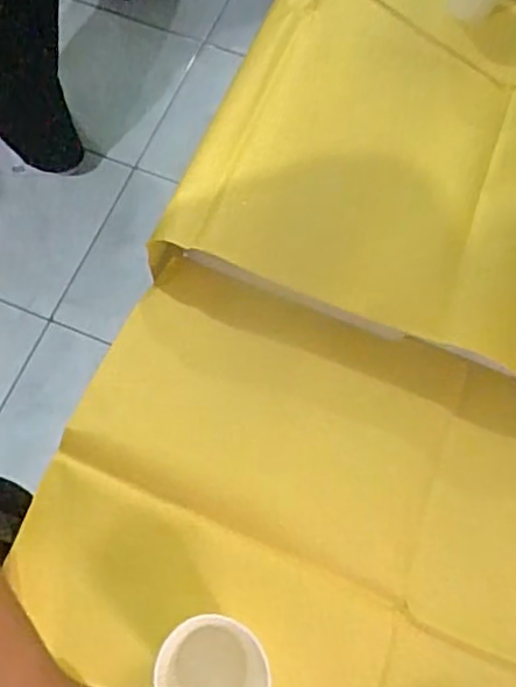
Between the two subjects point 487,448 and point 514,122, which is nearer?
point 487,448

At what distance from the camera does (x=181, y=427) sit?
0.586 meters

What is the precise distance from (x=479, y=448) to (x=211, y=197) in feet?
1.068

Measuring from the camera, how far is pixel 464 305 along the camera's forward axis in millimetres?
608

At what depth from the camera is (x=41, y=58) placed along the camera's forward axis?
1.182 m

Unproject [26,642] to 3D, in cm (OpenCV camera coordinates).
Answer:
(-11.0, 14.1, 32.3)

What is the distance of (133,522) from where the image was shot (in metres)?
0.551

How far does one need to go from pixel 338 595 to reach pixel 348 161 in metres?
0.380

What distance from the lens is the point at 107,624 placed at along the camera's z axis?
51.7 cm

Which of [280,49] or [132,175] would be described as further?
[132,175]

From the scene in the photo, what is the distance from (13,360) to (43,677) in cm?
105.4

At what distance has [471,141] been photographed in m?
0.648

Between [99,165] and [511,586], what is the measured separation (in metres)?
1.191

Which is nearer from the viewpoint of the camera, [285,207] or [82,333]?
[285,207]

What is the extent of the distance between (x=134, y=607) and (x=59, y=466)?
12.5 centimetres

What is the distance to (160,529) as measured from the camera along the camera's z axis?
21.78 inches

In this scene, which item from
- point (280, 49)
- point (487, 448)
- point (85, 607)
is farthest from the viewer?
point (280, 49)

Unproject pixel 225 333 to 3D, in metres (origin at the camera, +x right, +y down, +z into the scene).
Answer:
(-0.031, -0.010, 0.623)

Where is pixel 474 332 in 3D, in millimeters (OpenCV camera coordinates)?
(192, -11, 604)

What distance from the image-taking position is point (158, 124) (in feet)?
5.051

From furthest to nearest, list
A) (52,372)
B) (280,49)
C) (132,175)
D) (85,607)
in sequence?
(132,175) > (52,372) > (280,49) > (85,607)

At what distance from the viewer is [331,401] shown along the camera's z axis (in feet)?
1.991

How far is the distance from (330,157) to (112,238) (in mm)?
814
